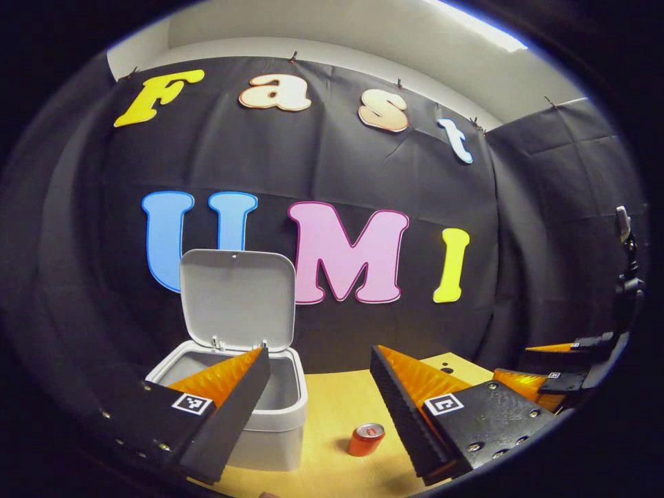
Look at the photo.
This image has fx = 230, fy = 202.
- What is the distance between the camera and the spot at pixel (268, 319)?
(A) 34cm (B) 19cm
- A
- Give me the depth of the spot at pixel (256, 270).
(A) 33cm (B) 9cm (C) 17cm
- A
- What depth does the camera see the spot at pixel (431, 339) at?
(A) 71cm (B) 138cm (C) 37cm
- A
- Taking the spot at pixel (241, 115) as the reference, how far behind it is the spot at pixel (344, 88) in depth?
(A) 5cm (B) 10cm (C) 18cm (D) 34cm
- B
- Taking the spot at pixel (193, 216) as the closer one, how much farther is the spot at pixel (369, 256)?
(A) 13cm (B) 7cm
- A
